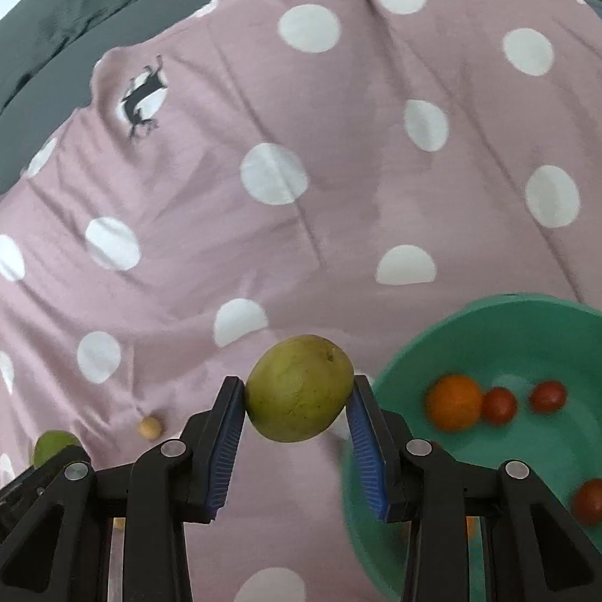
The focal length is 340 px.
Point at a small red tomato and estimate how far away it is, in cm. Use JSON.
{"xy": [549, 395], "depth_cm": 18.3}
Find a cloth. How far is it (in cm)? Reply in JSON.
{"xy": [349, 161], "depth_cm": 34.5}
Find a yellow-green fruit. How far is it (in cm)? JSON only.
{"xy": [297, 388], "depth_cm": 10.0}
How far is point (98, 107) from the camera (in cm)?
29.5
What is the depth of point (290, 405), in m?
0.10
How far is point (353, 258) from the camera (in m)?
0.38
